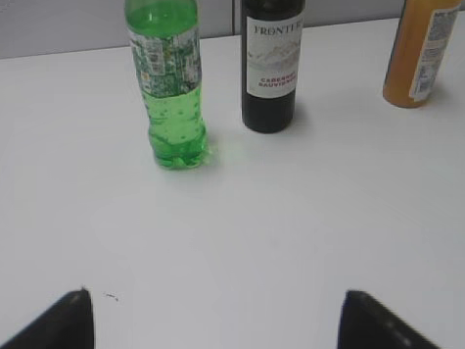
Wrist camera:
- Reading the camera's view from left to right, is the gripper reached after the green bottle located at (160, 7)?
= yes
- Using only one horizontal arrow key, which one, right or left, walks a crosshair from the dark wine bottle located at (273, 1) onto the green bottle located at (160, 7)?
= left
